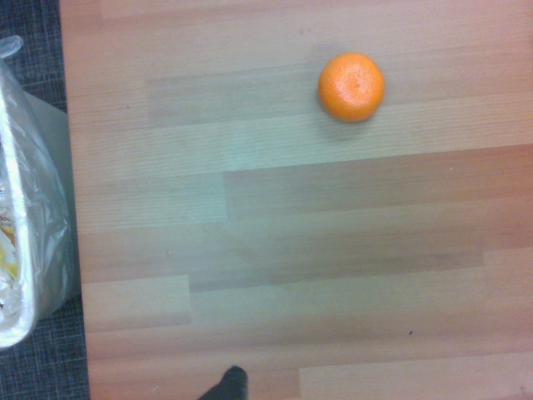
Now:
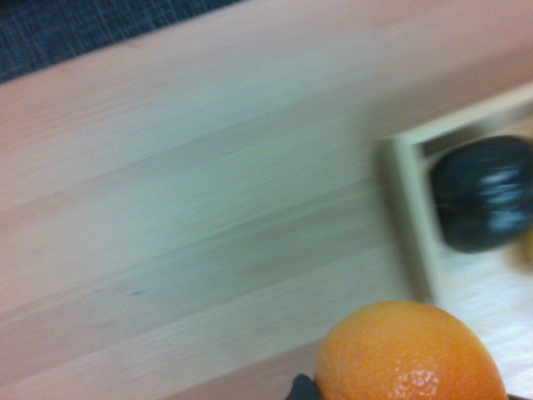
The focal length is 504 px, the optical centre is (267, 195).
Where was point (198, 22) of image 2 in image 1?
out of view
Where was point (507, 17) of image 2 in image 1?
out of view
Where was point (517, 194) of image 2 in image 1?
out of view
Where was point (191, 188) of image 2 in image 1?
[412, 17]
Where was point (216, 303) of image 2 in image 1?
[406, 98]
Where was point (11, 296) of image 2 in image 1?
[279, 56]
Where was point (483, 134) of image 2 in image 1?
out of view
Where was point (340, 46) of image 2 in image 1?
out of view
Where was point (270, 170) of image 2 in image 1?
[467, 18]
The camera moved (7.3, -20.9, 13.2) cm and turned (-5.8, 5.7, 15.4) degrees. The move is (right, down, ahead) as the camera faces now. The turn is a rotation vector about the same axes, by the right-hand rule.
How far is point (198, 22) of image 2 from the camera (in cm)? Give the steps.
Same point in image 1: out of view, so can't triangulate
Depth by eye ~ 28.1 cm
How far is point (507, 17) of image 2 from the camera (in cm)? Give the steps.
Same point in image 1: out of view, so can't triangulate
Depth by eye ~ 29.1 cm
